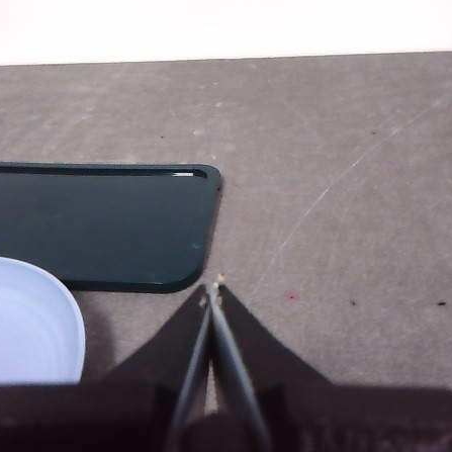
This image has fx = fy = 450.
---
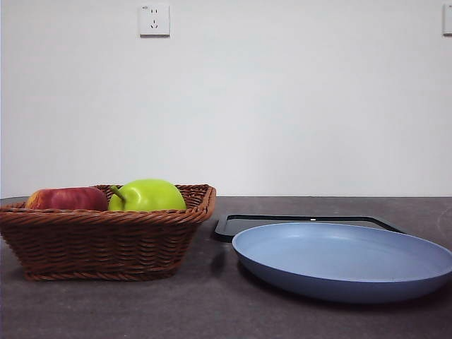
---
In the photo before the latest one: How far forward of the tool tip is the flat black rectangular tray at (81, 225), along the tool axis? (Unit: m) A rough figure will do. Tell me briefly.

0.23 m ahead.

